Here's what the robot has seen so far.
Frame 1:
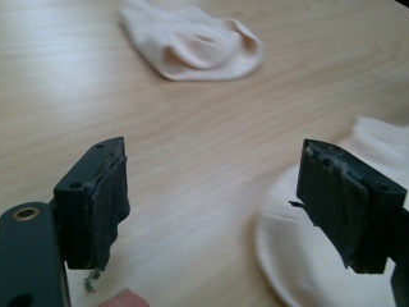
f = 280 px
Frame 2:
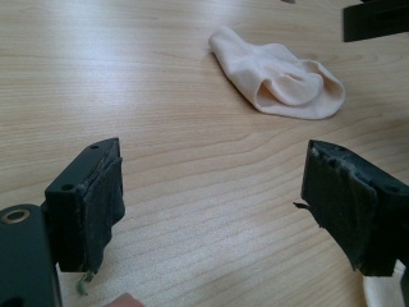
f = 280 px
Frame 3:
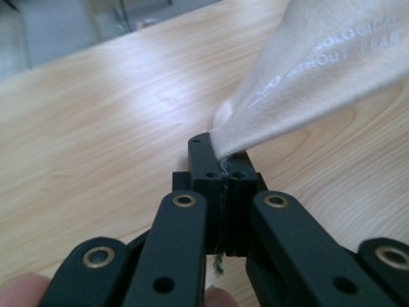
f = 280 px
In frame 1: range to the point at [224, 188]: 0.150 meters
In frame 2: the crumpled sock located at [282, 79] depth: 0.217 meters
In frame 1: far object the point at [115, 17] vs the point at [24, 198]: the point at [115, 17]
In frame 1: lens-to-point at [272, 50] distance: 0.261 meters
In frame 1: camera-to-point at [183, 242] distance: 0.125 meters
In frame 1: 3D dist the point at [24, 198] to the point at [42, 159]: 0.022 meters
